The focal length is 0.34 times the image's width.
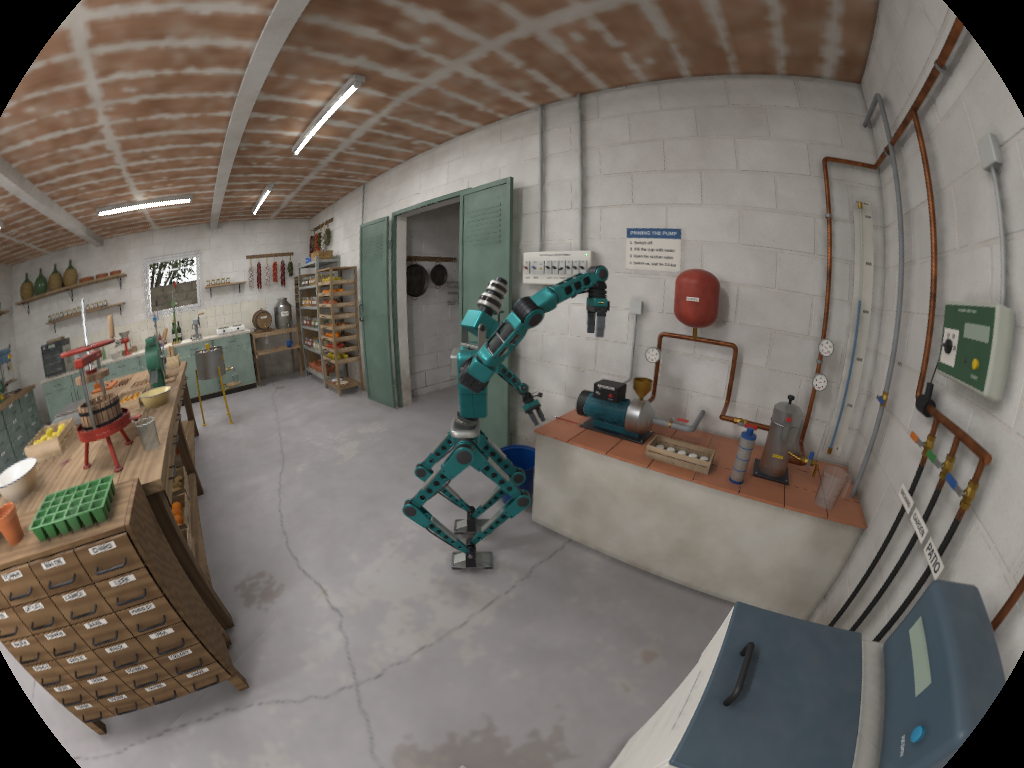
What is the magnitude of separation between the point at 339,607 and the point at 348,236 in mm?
4161

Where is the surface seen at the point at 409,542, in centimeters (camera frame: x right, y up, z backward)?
(-55.7, -86.2, -170.3)

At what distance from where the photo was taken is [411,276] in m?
3.66

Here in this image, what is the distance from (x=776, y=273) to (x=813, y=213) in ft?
1.26

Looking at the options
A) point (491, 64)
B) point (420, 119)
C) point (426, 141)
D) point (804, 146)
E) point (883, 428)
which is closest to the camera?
point (883, 428)

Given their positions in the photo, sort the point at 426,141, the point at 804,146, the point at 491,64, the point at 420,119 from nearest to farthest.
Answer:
the point at 804,146 → the point at 491,64 → the point at 420,119 → the point at 426,141

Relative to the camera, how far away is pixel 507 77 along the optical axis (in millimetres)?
1483

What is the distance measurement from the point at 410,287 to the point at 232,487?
2.73m

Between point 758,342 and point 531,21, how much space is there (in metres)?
1.89

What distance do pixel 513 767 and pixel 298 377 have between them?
5605 mm

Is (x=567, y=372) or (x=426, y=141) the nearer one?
(x=567, y=372)

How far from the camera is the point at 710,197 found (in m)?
1.40

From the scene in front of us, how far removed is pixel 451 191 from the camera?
254.6 centimetres

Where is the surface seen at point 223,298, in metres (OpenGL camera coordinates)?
(-4.465, 1.323, -3.972)

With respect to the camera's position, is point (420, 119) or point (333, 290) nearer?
point (420, 119)

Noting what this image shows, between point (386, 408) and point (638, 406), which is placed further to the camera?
point (386, 408)

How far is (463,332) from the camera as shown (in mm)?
1451

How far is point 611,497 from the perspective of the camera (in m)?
1.54

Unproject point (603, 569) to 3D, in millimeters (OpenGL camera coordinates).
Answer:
(457, -927, -1530)

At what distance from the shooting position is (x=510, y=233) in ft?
6.94

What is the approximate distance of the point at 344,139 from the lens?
83.84 inches

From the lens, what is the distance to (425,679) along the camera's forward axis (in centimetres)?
93.1

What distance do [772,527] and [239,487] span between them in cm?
321.1
